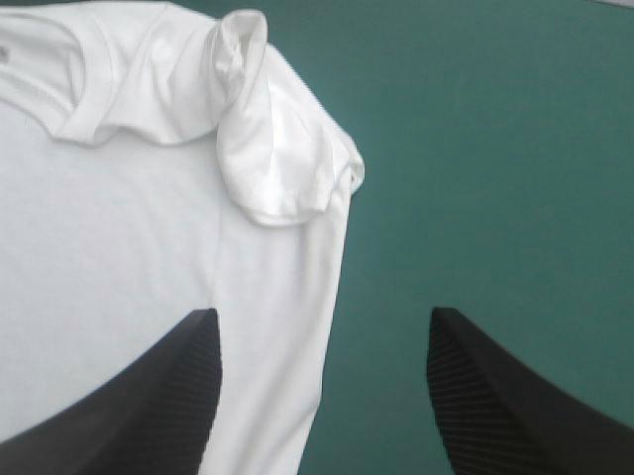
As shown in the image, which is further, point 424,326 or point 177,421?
point 424,326

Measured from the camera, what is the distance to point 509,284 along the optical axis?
0.398 m

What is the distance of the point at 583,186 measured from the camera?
42.9 centimetres

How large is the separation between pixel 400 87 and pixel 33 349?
1.161ft

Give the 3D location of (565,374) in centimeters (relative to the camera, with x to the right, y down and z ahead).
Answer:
(19.3, 12.5, 38.4)

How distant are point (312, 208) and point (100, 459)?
0.969 feet

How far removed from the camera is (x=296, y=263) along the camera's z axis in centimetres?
38.3

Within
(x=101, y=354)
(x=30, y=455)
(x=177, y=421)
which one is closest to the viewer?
(x=30, y=455)

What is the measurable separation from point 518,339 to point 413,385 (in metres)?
0.092

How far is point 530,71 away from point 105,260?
40.1 centimetres

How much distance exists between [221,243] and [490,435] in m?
0.312

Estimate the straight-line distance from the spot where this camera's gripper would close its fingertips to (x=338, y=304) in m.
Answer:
0.261

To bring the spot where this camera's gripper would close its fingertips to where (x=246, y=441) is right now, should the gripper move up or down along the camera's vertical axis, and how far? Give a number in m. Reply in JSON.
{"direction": "down", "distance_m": 0.123}

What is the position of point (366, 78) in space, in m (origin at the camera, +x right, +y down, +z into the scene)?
(0.044, -0.120, 0.434)

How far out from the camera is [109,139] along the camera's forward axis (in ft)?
1.275

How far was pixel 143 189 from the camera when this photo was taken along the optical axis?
38.0 centimetres

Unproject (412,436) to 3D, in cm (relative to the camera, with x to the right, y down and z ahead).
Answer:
(7.1, 16.3, 36.1)

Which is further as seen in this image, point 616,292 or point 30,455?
point 616,292

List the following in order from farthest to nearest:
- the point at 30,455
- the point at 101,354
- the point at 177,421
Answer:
1. the point at 101,354
2. the point at 177,421
3. the point at 30,455

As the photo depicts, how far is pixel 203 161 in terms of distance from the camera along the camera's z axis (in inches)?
15.19

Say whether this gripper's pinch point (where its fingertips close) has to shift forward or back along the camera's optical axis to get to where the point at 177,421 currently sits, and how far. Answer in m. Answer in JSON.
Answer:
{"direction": "back", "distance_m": 0.031}

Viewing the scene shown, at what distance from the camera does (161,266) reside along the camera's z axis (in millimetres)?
369

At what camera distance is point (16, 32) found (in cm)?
40.7

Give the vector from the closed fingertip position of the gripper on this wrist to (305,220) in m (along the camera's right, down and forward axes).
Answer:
(-0.009, -0.028, 0.237)

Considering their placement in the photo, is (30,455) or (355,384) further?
(355,384)

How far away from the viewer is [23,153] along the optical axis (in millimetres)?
378
